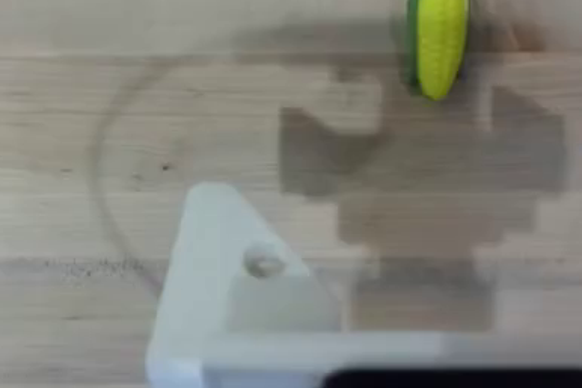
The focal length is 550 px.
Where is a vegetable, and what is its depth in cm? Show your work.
Pixel: (439, 21)
Opposite edges: (406, 21), (470, 24)
Span in pixels = √((470 - 406)² + (24 - 21)²) = 64 px
True span ≈ 3.9 cm
Depth = focal length × true span / span in pixels = 550 × 3.9 / 64 = 33.5 cm
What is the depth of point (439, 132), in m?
0.370
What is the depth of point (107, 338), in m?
0.373
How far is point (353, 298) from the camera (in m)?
0.369
